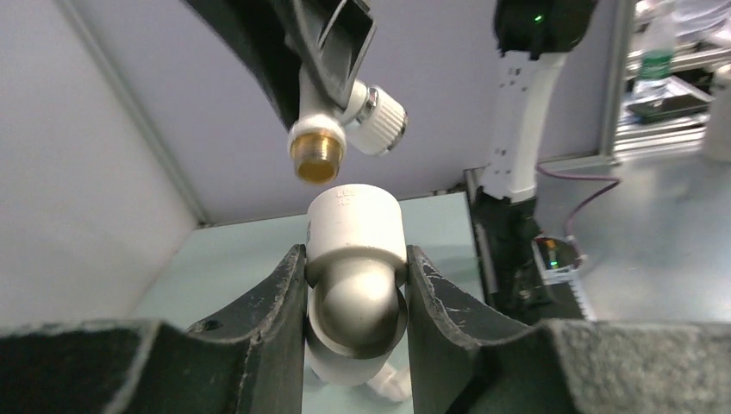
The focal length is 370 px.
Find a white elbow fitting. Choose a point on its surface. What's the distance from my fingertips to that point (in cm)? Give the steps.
Where the fingertips would meet: at (362, 252), depth: about 14.9 cm
White elbow fitting: at (356, 241), depth: about 12.0 cm
Ahead = object depth - fingertip depth = 12.0 - 14.9 = -2.9 cm
Right of the fingertips: about -0.1 cm
Down from the fingertips: about -0.7 cm
Distance = sqrt(ahead^2 + right^2 + down^2) = sqrt((-2.9)^2 + (-0.1)^2 + (-0.7)^2) = 3.0 cm
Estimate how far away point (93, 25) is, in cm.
77.1
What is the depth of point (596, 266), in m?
0.577
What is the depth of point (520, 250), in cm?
56.8
